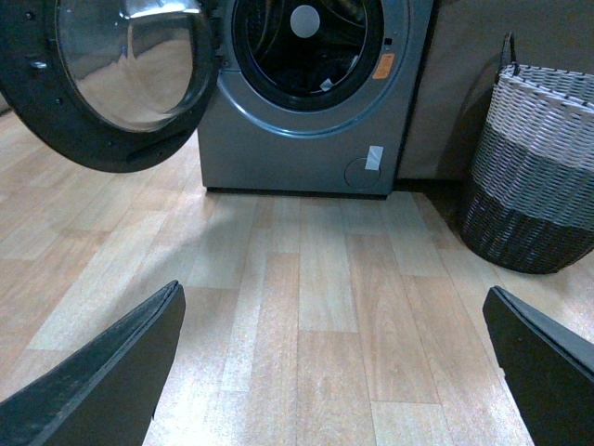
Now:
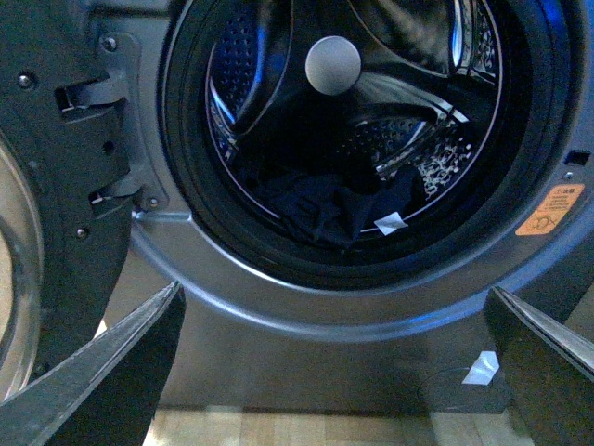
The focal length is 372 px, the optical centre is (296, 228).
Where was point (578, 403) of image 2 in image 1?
on the gripper
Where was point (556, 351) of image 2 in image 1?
on the gripper
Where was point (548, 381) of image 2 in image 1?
on the gripper
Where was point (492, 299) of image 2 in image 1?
on the gripper
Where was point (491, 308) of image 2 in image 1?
on the gripper
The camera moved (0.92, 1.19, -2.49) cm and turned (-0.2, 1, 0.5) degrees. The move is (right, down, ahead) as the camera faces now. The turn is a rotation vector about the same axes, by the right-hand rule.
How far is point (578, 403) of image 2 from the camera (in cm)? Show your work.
Same point in image 1: it moves with the camera, so can't triangulate
Depth by eye ≈ 6.9 cm
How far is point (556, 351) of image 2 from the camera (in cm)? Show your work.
Same point in image 1: it moves with the camera, so can't triangulate
Depth by eye ≈ 7.3 cm
